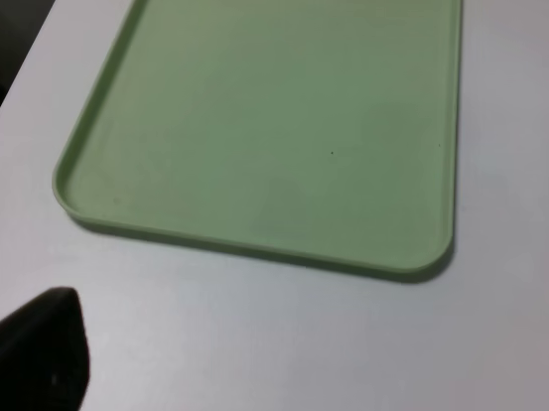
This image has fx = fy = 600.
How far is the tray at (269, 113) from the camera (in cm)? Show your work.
True span ~ 27.1 cm
Opposite edges: (90, 95), (456, 107)
Span in the image = sqrt((456 - 90)**2 + (107 - 95)**2) = 366 px
Distance from the camera = focal length * true span / span in the image = 600 * 27.1 / 366 = 44.4 cm
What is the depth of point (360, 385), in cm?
34.6
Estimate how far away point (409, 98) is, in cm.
46.2
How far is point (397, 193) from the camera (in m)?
0.415
